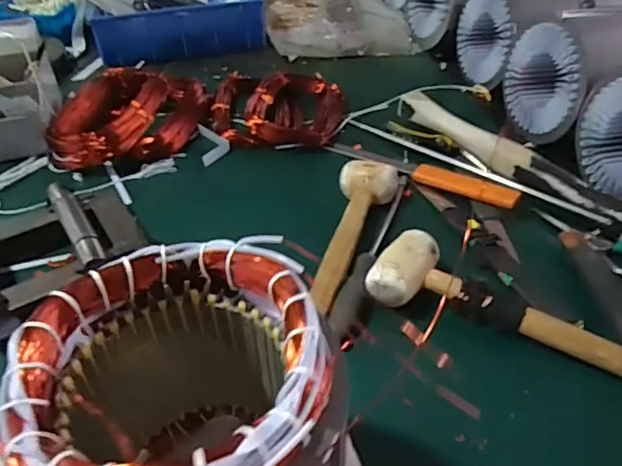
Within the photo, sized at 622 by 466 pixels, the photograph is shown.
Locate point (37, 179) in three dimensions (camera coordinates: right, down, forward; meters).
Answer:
(-0.335, -0.066, 0.653)

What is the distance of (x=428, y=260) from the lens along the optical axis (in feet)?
1.54

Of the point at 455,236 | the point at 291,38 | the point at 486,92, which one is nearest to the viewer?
the point at 455,236

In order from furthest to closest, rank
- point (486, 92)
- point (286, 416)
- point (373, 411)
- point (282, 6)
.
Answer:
point (282, 6)
point (486, 92)
point (373, 411)
point (286, 416)

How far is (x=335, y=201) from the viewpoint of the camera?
603mm

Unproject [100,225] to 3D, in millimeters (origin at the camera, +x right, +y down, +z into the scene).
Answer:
(-214, -7, 541)

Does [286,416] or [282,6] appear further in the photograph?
[282,6]

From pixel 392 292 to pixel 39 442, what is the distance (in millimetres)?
297

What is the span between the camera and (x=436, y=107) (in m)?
0.69

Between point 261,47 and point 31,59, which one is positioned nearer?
point 31,59

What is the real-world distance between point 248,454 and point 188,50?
82.8 cm

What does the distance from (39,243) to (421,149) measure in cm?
45.2

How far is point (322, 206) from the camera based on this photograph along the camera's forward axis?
59.7cm

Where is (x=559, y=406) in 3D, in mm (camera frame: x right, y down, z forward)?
(181, 127, 388)

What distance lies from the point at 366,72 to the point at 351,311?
0.56 meters

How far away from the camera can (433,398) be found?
392mm

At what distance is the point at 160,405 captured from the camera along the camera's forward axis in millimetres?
311

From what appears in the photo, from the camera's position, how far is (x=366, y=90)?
873 millimetres

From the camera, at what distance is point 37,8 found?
0.98 metres

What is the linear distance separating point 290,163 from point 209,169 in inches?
3.90

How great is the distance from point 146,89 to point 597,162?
55.3 centimetres

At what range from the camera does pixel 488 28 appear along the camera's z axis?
775mm

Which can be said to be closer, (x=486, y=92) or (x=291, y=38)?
(x=486, y=92)
